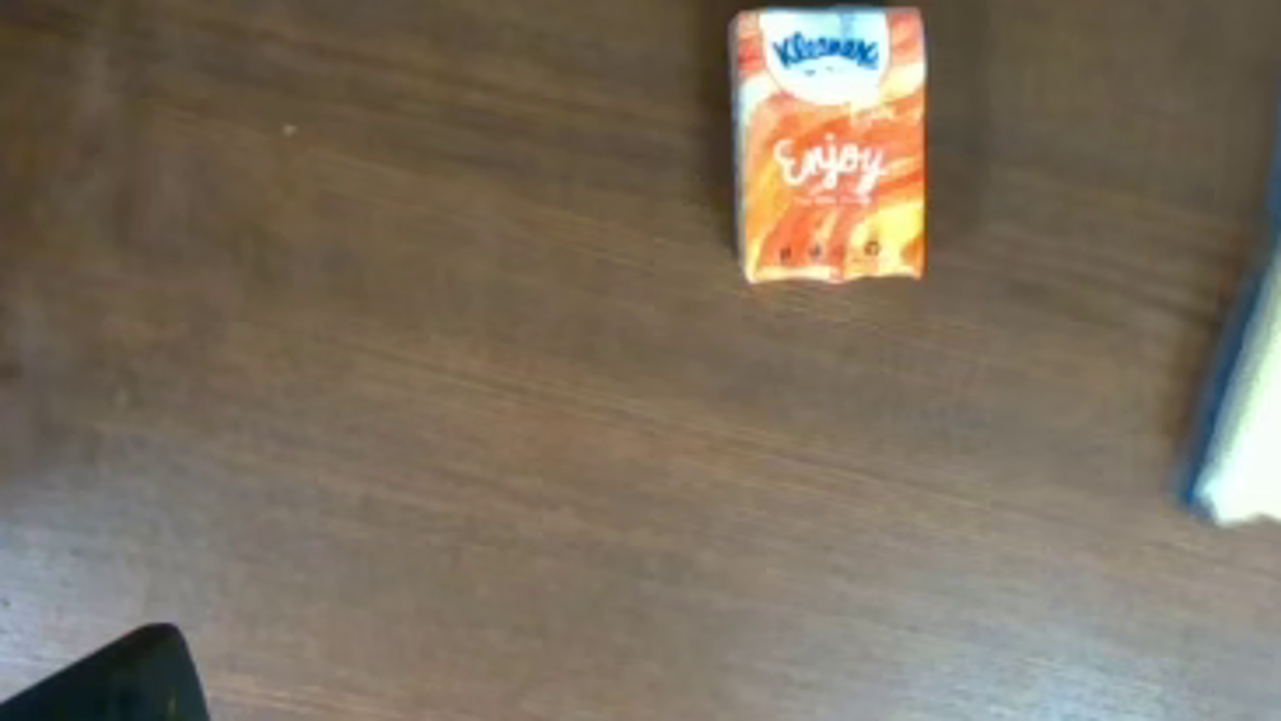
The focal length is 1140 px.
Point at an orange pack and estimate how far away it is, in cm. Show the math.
Pixel: (824, 57)
Edge pixels: (828, 12), (834, 281)
Span in pixels = sqrt((834 - 828)^2 + (281 - 12)^2) = 269 px
Physical span: about 7.3 cm
Distance from the camera = focal length * physical span / span in pixels = 1140 * 7.3 / 269 = 30.9 cm
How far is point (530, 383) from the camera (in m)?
0.34
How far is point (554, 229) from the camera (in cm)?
33.3
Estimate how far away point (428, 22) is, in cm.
32.4
